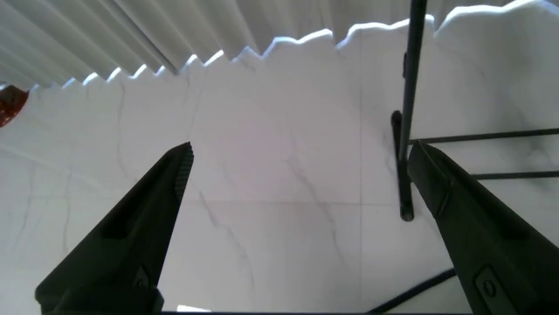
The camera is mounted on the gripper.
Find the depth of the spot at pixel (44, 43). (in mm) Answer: 1528 mm
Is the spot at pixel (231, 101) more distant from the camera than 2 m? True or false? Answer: False
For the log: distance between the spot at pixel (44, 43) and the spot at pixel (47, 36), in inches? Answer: 3.3 in
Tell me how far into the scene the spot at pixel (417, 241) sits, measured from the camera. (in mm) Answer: 893 mm
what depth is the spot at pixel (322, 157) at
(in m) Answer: 1.114 m
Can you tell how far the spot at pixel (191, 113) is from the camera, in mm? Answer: 1424 mm
